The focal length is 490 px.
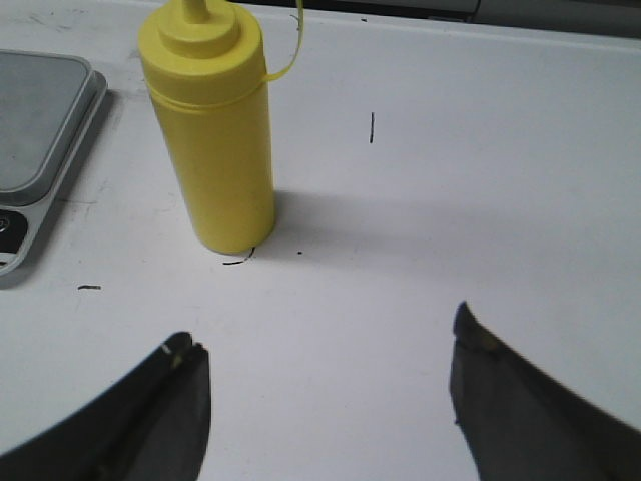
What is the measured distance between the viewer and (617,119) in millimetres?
460

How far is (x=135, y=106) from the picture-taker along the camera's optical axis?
442 millimetres

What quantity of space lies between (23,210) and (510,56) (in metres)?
0.460

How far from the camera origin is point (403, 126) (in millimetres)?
444

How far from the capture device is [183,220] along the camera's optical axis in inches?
14.91

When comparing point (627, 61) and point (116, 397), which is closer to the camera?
point (116, 397)

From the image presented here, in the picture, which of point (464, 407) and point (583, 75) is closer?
point (464, 407)

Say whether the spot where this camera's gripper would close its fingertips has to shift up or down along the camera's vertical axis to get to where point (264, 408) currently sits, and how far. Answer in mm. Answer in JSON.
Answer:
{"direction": "down", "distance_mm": 79}

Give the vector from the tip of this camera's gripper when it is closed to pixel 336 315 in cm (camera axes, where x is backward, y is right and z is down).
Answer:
(-22.5, 1.0, 2.8)

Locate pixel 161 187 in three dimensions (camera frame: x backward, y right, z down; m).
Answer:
(-0.395, -0.124, -0.033)

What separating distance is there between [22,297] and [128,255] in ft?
0.237

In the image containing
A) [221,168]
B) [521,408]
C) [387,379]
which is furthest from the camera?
[387,379]

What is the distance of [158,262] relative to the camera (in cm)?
35.8

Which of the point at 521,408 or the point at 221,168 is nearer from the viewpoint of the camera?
the point at 521,408

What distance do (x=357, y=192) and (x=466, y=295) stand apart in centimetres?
11.7

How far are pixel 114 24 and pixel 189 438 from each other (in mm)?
505

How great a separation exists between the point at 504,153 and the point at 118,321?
33.6 cm

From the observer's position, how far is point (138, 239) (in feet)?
1.206

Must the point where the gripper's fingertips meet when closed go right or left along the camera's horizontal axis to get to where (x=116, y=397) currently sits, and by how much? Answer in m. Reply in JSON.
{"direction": "left", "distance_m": 0.037}

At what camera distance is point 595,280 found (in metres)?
0.364

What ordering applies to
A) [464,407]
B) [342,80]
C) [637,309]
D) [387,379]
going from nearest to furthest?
[464,407]
[387,379]
[637,309]
[342,80]

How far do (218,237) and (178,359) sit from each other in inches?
10.02

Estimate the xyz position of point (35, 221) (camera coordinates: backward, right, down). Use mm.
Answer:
(-347, -197, -5)

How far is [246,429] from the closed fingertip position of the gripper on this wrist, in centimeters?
20.7

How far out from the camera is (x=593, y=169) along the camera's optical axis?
0.424 metres

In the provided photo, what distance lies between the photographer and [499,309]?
349mm

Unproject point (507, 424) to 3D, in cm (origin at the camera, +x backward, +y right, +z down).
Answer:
(-8.5, 3.2, 3.3)
